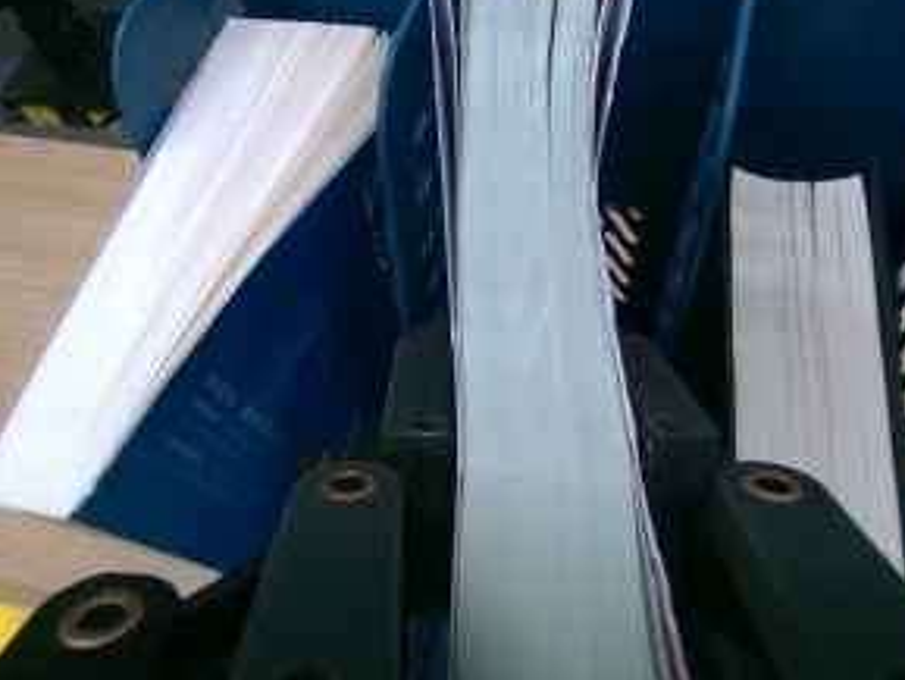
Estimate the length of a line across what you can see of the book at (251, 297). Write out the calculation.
Real size ≈ 16.3 cm
Edges: (127, 536), (387, 39)
Size in pixels = sqrt((387 - 127)^2 + (536 - 39)^2) = 561 px
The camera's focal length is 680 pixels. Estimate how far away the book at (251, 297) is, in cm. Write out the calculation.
Distance = focal length * real size / size in pixels = 680 * 16.3 / 561 = 19.8 cm
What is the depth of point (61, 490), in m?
0.158
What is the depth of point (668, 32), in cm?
22.1
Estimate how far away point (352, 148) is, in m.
0.196
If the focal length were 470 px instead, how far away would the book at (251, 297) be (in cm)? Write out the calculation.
Distance = focal length * real size / size in pixels = 470 * 16.3 / 561 = 13.7 cm
